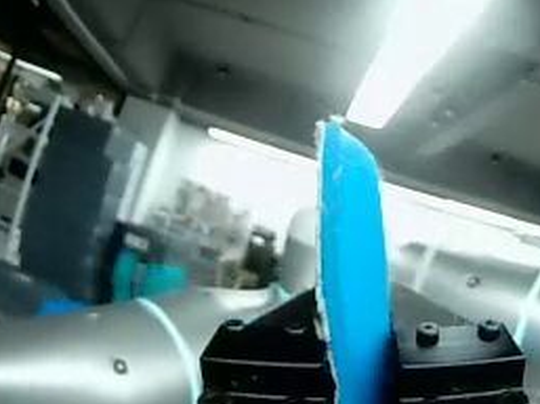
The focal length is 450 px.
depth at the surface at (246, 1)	316 centimetres
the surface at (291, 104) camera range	468 centimetres
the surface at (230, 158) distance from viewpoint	507 centimetres
